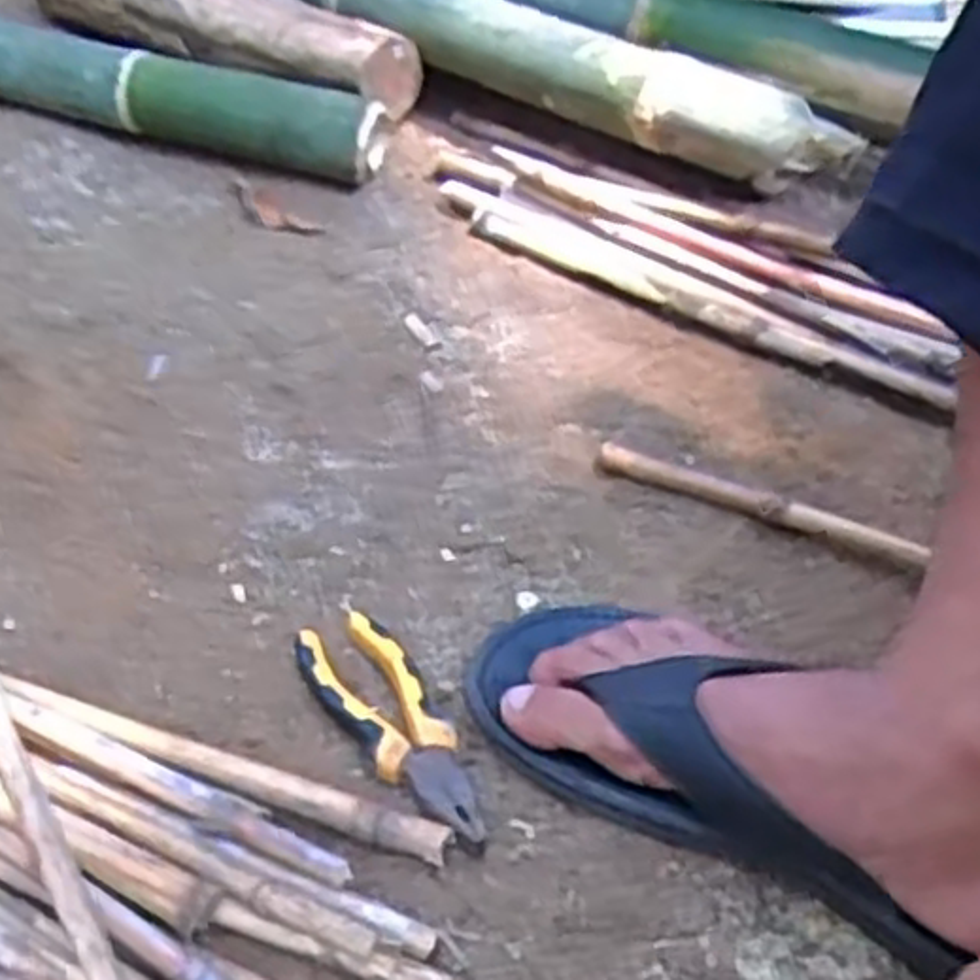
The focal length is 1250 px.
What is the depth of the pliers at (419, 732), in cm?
61.6
